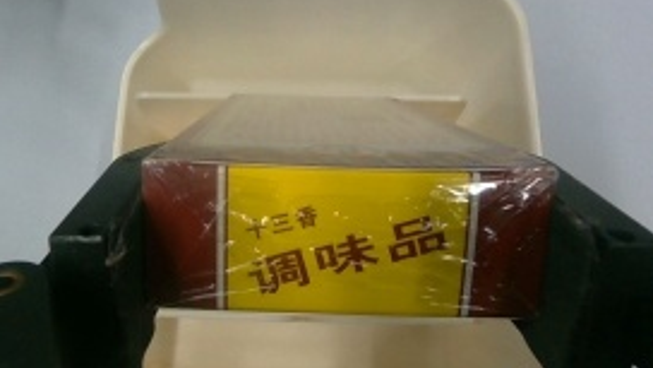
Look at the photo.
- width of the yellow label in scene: 21mm
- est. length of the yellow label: 35mm
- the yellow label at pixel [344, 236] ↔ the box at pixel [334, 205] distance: 5mm
